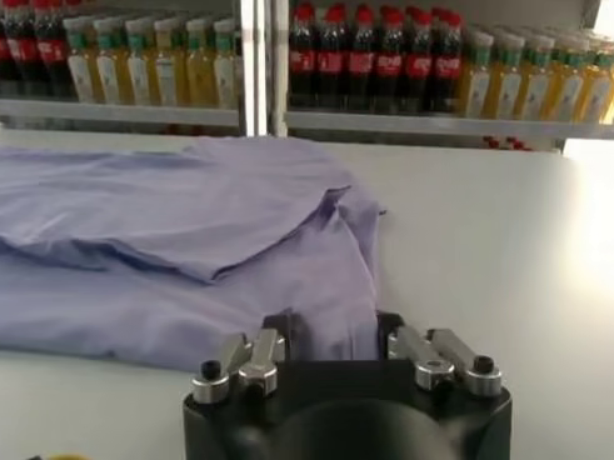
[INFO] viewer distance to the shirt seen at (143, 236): 31.3 cm
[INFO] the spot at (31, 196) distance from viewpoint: 38.8 cm
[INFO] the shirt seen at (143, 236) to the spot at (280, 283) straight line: 11.4 cm
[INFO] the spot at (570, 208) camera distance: 40.0 cm
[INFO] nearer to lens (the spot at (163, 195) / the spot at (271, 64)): the spot at (163, 195)
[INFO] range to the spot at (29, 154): 47.8 cm
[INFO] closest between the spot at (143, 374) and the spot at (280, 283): the spot at (143, 374)
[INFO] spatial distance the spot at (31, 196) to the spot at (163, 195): 11.6 cm
